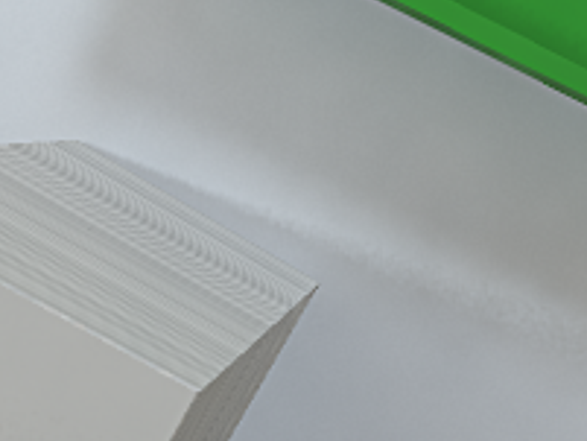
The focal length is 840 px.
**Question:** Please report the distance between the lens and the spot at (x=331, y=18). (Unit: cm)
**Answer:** 17 centimeters

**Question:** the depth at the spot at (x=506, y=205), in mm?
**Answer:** 169 millimeters

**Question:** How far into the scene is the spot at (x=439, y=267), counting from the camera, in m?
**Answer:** 0.17 meters

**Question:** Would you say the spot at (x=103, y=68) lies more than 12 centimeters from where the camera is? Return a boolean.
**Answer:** true

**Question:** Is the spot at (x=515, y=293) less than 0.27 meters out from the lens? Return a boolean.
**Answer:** true

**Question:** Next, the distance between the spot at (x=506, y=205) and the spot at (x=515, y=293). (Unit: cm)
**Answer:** 2 centimeters

